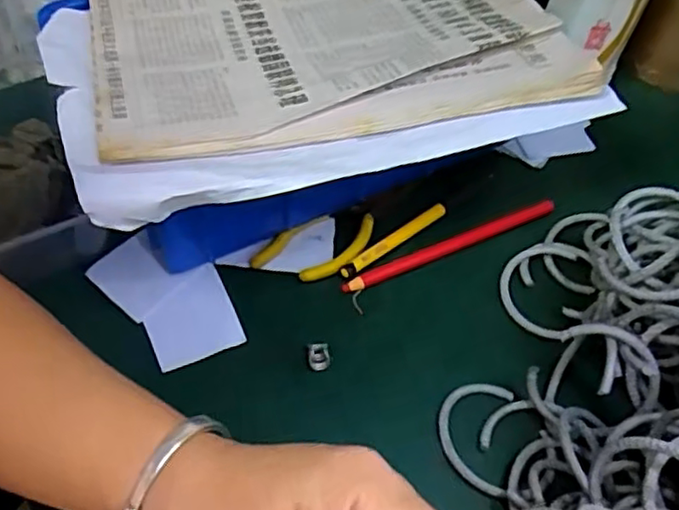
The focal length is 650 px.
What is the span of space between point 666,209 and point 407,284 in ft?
0.487

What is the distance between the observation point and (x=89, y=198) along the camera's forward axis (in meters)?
0.291

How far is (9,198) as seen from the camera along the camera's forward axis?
1.202 feet

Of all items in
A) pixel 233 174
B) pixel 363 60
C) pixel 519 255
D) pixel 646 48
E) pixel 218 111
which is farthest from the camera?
pixel 646 48

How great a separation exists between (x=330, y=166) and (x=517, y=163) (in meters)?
0.209

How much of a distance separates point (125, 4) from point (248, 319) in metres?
0.222

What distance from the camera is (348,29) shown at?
401 mm

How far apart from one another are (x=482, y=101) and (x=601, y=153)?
19.2cm

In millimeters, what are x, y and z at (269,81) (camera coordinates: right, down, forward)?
(-40, -98, 365)

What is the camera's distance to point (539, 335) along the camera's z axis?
399 millimetres

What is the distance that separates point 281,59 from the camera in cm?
38.1

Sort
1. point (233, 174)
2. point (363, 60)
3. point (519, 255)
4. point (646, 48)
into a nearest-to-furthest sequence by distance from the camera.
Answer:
point (233, 174)
point (363, 60)
point (519, 255)
point (646, 48)

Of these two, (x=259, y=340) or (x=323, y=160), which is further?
(x=259, y=340)

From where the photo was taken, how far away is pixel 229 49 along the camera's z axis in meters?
0.390

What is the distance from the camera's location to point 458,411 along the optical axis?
367 millimetres

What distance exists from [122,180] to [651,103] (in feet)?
1.441

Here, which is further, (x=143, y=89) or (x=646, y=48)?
(x=646, y=48)

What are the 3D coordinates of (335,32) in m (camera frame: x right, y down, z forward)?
(-0.003, -0.136, 0.398)

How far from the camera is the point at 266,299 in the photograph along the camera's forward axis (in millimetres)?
400

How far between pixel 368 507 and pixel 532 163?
35.2 cm

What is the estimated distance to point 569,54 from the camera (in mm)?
382

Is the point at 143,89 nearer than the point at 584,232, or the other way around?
the point at 143,89

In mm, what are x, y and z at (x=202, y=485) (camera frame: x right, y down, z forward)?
(-44, 75, 208)
